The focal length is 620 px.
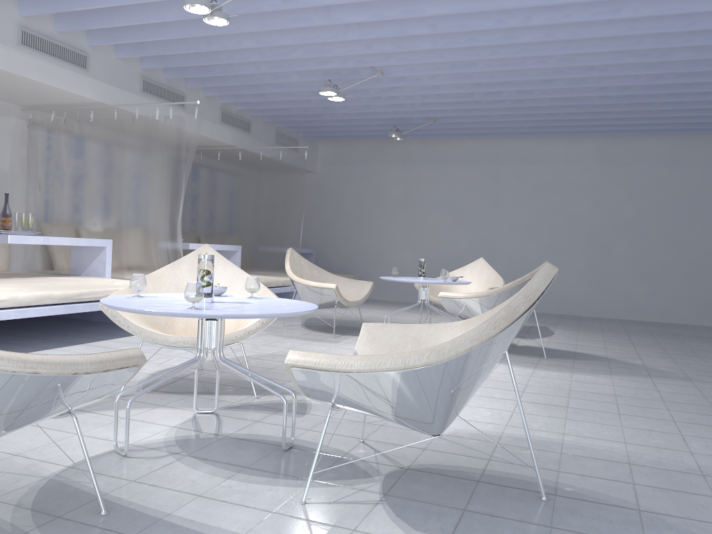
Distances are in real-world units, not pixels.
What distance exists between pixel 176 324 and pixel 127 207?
8.55 feet

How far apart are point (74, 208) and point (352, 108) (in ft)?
11.3

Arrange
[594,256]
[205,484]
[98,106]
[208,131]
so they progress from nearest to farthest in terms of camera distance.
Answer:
[205,484] < [98,106] < [208,131] < [594,256]

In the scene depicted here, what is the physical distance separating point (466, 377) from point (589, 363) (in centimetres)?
323

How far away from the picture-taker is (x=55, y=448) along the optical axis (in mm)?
2220

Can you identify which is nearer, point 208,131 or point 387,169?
point 208,131

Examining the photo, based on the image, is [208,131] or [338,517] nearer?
[338,517]

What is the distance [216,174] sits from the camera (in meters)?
7.82

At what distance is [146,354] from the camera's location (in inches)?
161

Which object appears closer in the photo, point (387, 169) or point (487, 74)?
point (487, 74)

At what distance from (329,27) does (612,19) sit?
7.00 ft

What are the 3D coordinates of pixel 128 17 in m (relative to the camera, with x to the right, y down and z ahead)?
(-1.79, -1.96, 4.85)

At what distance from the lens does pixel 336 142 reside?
32.9 ft

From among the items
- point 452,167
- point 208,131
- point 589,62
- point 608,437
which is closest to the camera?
point 608,437

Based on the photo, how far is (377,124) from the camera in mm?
8551

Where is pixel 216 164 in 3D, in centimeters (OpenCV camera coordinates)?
(-177, -130, 782)

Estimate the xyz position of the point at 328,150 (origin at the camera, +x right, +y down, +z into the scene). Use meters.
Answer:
(-0.45, -1.90, 10.06)

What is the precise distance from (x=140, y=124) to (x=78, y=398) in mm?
4388

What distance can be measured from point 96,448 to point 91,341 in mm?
2520

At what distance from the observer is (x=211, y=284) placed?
239 cm

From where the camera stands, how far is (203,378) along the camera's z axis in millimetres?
3473

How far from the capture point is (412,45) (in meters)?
5.12

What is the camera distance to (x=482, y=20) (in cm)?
457
